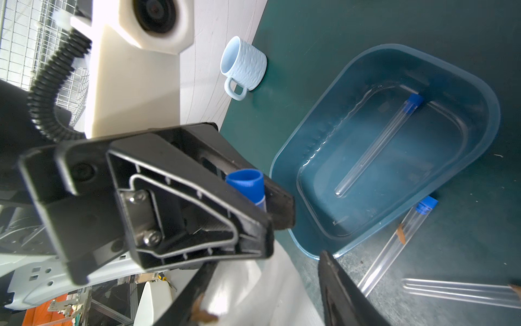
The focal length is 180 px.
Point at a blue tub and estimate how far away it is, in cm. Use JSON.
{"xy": [309, 126], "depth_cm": 28.4}
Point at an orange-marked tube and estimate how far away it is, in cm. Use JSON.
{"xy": [395, 243], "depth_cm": 22.3}
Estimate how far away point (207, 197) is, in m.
0.082
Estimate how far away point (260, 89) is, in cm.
49.1
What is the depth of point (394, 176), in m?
0.236
